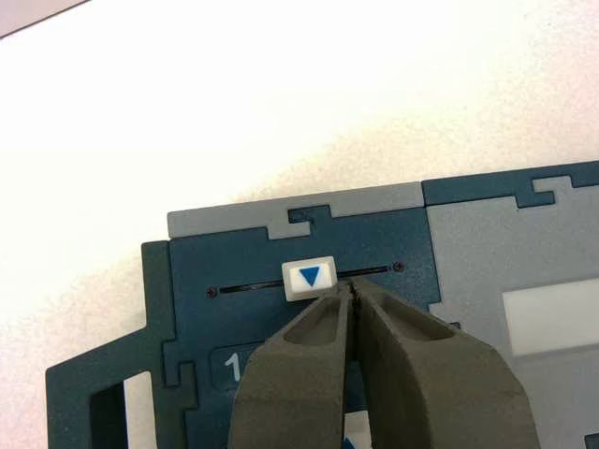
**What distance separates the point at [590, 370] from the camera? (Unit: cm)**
14.6

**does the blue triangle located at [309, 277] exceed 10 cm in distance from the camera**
yes

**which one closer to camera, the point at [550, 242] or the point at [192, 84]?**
point at [550, 242]

